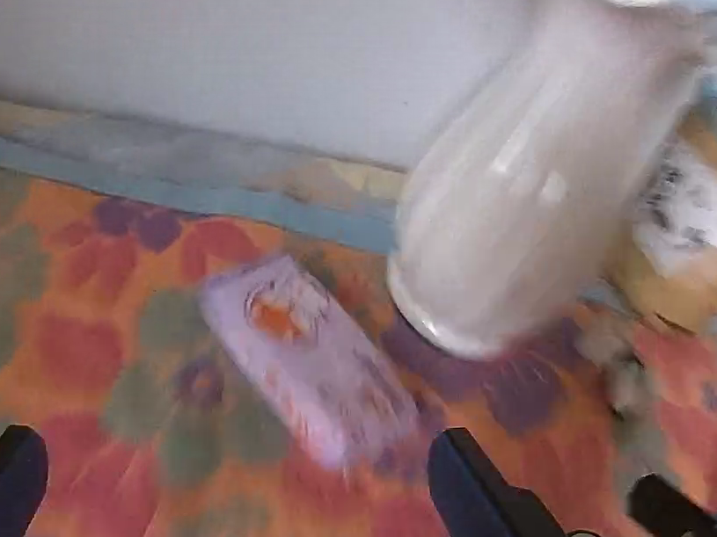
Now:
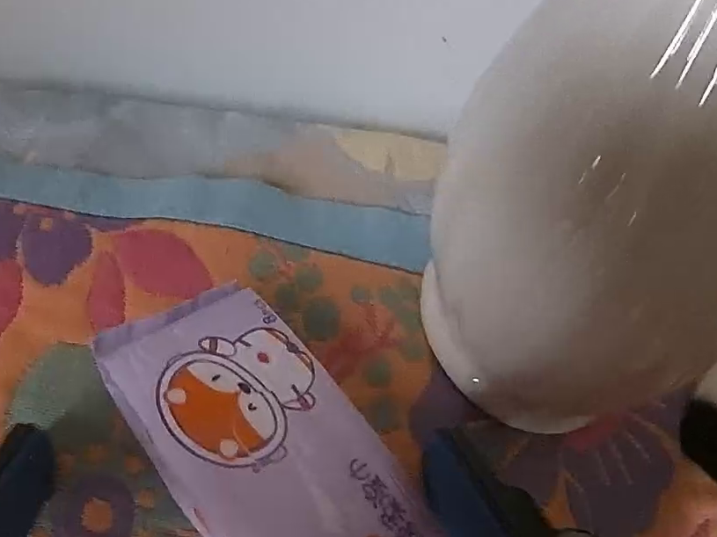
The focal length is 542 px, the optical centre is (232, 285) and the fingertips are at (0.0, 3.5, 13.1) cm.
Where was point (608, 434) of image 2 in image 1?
[512, 360]
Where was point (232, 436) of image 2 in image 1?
[288, 330]
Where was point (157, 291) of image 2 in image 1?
[227, 258]
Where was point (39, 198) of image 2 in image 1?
[138, 197]
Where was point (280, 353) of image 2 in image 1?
[309, 290]
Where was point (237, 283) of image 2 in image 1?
[281, 252]
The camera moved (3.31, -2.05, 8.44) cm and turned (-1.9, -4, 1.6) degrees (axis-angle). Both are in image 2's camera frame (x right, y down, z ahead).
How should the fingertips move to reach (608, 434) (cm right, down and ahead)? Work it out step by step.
Match in image 1: (512, 360)
Lens distortion: too large to triangulate
Depth by eye ≈ 13.0 cm
Right of the camera ≈ 11.3 cm
Down from the camera ≈ 4.5 cm
From the fingertips = (right, down, depth) - fingertips = (11.3, 4.5, 13.0) - (0.0, 3.5, 13.1) = (11.3, 1.0, -0.1) cm
If I closed now, would that point be between the fingertips? no
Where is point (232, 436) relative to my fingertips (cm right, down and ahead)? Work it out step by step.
Match in image 1: (288, 330)
Lens distortion: small
Corrected for the turn = (288, 330) rotated by (1.9, 4, -1.6) degrees = (327, 310)
Disparity in y = 310 - 436 = -126 px
Pixels from centre = 310 - 285 = 25 px
Depth = (focal length × move down - pixels from centre × move ahead) / disparity = (542 × (-2.05) - 25 × 8.44) / (-126) = (-1111.1 - 211) / (-126) = -1322.1 / (-126) = 10.5 cm
Right of the camera = (x - centre x) × depth / focal length = (232 - 232) × 10.5 / 542 = 0.0 cm
Down from the camera = (y - centre y) × depth / focal length = (436 - 285) × 10.5 / 542 = 2.9 cm
From the fingertips = (right, down, depth) - fingertips = (0.0, 2.9, 10.5) - (0.0, 3.5, 13.1) = (0.0, -0.6, -2.6) cm
If I closed now, would that point be between the fingertips? maybe
